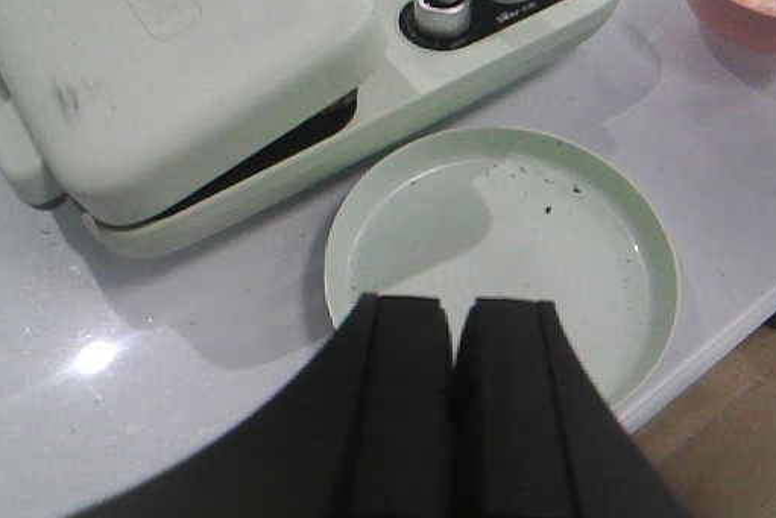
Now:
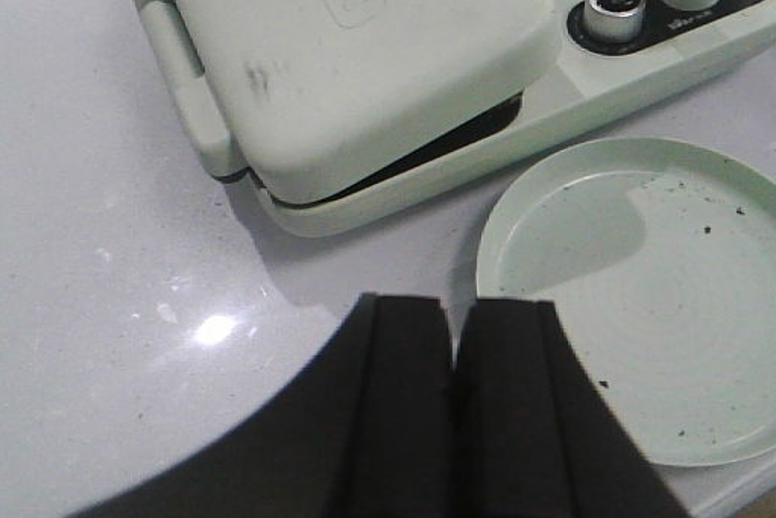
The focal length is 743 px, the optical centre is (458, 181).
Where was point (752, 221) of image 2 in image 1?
[588, 198]
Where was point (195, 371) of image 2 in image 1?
[30, 412]
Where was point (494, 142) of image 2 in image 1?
[333, 143]
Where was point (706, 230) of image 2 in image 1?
[547, 210]
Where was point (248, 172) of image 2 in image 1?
[67, 197]
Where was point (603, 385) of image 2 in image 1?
hidden
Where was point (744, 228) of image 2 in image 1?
[581, 205]
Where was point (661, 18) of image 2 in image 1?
[488, 12]
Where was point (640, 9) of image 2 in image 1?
[466, 5]
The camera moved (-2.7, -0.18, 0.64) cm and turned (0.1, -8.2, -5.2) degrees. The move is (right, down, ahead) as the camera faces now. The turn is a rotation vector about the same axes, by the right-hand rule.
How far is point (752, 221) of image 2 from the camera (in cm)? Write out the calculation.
Match in image 1: (588, 198)
Lens distortion: small
With the camera's turn undone = (588, 198) rotated by (-0.1, 8.2, 5.2) degrees = (699, 217)
Parallax in x = 699 - 752 = -53 px
Pixels from centre = 699 - 458 = 241 px
Depth = (focal length * move right - pixels from centre * move ahead) / parallax = (743 * (-2.7) - 241 * 0.64) / (-53) = (-2006.1 - 154.24) / (-53) = -2160.34 / (-53) = 40.8 cm
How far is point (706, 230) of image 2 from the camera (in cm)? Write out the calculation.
Match in image 1: (547, 210)
Lens distortion: small
With the camera's turn undone = (547, 210) rotated by (-0.1, 8.2, 5.2) degrees = (654, 225)
Parallax in x = 654 - 706 = -52 px
Pixels from centre = 654 - 458 = 196 px
Depth = (focal length * move right - pixels from centre * move ahead) / parallax = (743 * (-2.7) - 196 * 0.64) / (-52) = (-2006.1 - 125.44) / (-52) = -2131.54 / (-52) = 41.0 cm
